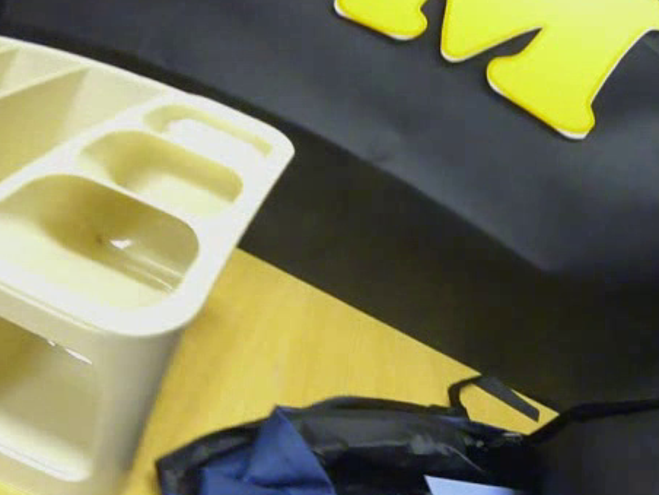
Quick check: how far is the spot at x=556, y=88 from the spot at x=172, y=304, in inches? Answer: 19.7 inches.
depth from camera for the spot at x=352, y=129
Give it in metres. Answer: 0.495 metres.
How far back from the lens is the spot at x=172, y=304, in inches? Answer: 5.7 inches.
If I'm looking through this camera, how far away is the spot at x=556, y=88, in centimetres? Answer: 46.3 centimetres.
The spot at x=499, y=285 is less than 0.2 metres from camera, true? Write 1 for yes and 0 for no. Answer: 0
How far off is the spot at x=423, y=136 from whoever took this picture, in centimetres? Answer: 49.3 centimetres.
